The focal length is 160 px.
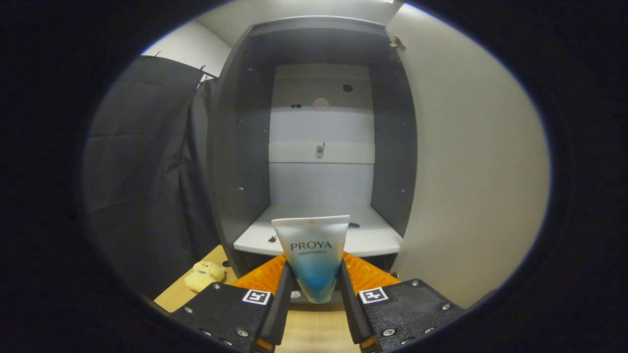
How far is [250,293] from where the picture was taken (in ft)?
0.207

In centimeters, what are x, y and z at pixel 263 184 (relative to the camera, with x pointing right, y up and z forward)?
(-16.1, -0.6, 45.3)

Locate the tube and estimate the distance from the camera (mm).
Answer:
(314, 254), 106 mm

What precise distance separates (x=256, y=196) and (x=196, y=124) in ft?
2.689

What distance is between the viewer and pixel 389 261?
28.8cm

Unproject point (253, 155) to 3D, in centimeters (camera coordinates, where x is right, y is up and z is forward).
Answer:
(-16.2, 8.0, 37.8)

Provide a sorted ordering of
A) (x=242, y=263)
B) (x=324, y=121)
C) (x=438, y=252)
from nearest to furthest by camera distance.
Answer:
(x=438, y=252), (x=242, y=263), (x=324, y=121)

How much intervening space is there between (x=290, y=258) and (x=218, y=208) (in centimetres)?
18.9

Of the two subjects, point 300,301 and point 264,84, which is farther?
point 264,84

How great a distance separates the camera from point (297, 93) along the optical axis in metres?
0.465

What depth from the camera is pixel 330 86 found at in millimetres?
460

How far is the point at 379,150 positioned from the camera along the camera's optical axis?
44.4 centimetres

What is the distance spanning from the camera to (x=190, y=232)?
699mm

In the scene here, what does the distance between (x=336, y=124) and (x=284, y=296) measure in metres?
0.507

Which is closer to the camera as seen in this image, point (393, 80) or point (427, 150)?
point (427, 150)

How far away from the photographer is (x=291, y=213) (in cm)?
45.4

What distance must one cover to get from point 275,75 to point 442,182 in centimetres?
62.4

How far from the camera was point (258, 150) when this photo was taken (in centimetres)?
40.8

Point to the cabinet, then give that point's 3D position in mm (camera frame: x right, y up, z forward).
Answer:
(319, 147), at (3, 126, 490)
